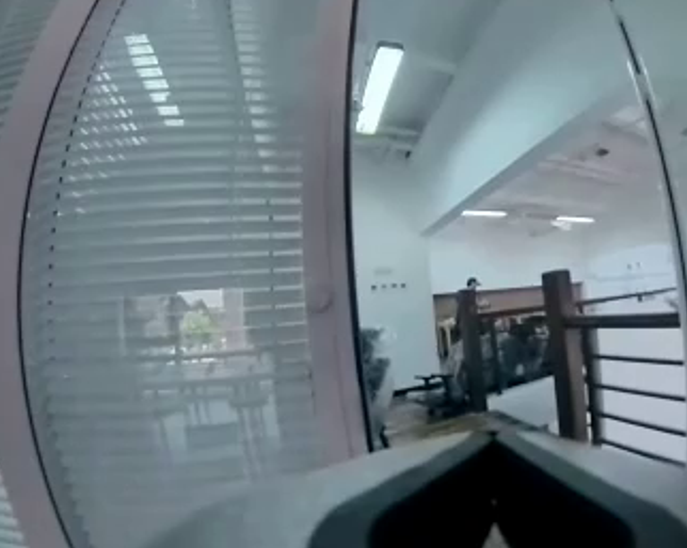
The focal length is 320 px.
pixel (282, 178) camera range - 15 inches
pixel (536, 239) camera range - 121 inches
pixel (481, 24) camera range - 80 inches
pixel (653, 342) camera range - 36 inches
